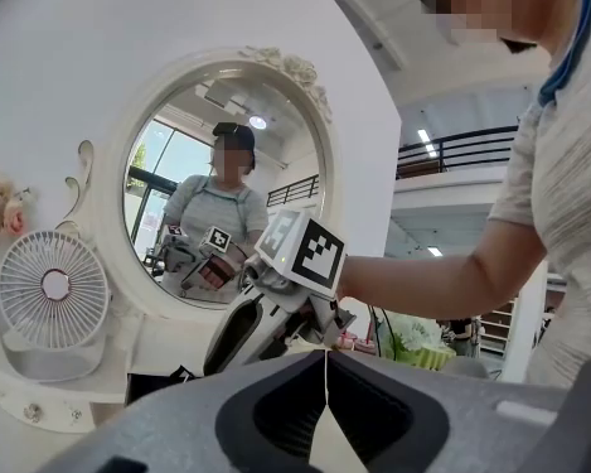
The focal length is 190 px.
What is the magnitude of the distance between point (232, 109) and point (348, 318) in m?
0.525

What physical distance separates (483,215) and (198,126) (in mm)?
3687

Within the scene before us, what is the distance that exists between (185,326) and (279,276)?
0.809 ft

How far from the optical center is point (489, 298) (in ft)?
0.537

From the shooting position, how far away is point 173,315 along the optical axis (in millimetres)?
305

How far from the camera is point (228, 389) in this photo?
60 mm

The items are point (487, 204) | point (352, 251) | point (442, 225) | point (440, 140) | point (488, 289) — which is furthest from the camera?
point (442, 225)

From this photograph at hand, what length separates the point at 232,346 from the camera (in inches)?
7.30

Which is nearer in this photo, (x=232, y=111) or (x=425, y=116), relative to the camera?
(x=232, y=111)

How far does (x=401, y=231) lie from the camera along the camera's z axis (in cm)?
382.8

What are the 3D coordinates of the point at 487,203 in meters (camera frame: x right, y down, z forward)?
(2.289, -0.484, 1.634)

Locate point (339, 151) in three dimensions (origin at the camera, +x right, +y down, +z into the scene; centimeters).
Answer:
(12.6, -25.7, 54.6)

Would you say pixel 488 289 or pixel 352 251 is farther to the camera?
pixel 352 251

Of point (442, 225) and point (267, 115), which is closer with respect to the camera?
point (267, 115)

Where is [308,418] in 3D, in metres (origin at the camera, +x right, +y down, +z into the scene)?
(0.003, 0.094, 0.073)

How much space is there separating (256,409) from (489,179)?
2.910 meters

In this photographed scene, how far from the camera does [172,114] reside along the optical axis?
1.161ft

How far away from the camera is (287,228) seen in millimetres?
179

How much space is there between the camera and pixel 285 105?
0.498m

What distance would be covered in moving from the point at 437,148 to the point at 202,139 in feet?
12.112

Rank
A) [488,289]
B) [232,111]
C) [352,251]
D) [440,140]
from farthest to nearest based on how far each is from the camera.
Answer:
[440,140]
[352,251]
[232,111]
[488,289]

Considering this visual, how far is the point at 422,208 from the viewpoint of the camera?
2.366 m

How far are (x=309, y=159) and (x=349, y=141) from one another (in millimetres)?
164
